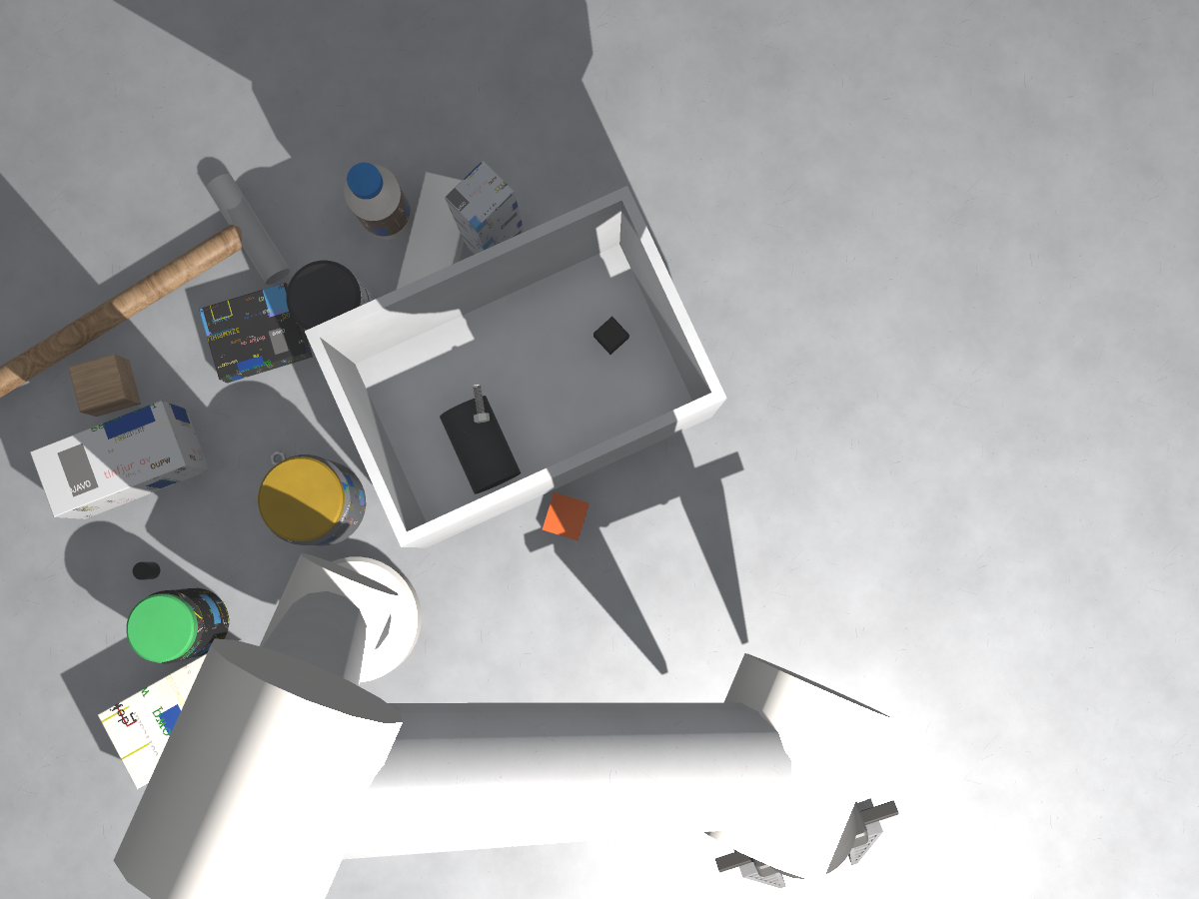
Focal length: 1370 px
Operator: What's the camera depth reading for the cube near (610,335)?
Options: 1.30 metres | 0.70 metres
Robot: 1.30 metres
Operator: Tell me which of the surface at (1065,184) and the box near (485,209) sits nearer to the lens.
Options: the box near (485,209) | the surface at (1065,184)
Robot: the box near (485,209)
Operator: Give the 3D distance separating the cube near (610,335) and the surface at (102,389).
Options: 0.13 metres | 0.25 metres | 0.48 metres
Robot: 0.48 metres
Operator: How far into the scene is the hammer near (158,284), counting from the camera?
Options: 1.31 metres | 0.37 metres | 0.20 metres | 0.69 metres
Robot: 1.31 metres
